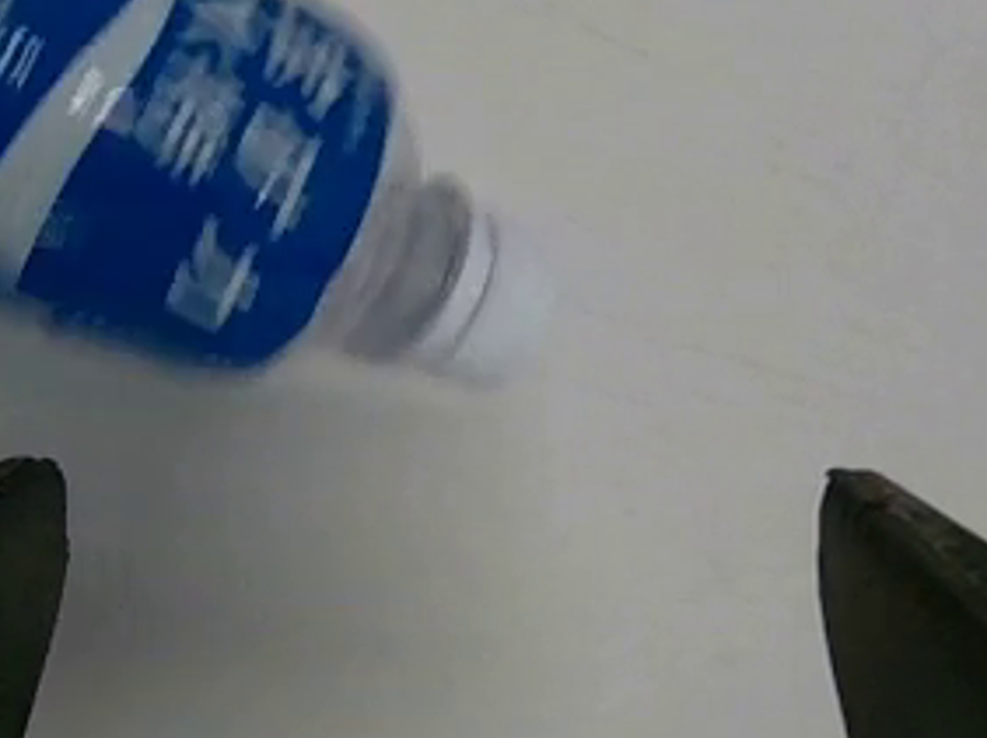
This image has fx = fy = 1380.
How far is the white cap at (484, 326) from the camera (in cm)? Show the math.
True size ≈ 2.7 cm
Opposite edges: (459, 379), (528, 238)
Size in the image = √((528 - 459)² + (379 - 238)²) = 157 px
Distance = focal length × true size / size in the image = 1380 × 2.7 / 157 = 23.7 cm
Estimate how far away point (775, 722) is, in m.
0.341
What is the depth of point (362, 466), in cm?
27.5
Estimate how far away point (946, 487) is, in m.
0.349
